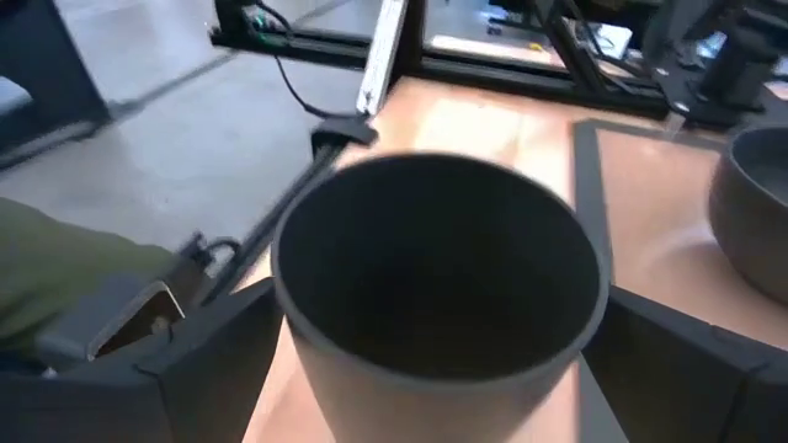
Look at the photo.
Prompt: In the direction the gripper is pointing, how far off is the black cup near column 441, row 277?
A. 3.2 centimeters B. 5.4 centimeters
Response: A

